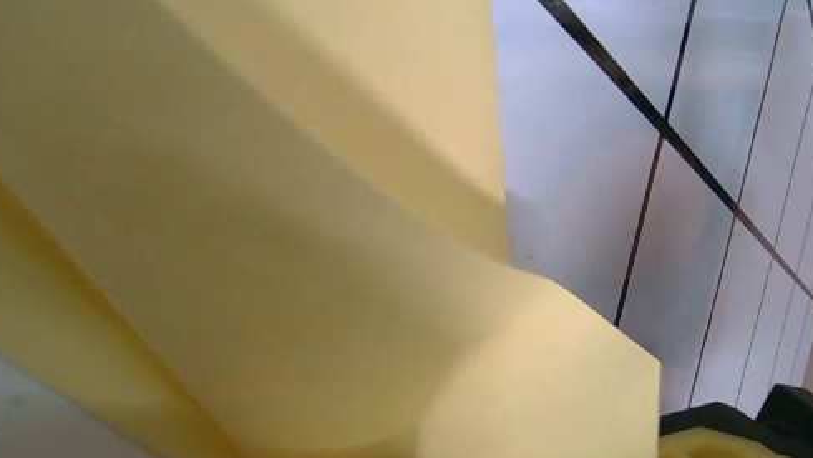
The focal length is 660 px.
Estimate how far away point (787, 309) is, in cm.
39.9
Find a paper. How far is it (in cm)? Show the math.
Position in the image: (350, 341)
Opposite edges: (201, 402), (365, 179)
Size in pixels = sqrt((365 - 201)^2 + (402 - 179)^2) = 277 px
Real size ≈ 3.2 cm
Depth = focal length * real size / size in pixels = 660 * 3.2 / 277 = 7.6 cm
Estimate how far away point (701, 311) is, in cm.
23.0
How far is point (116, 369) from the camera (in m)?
0.061
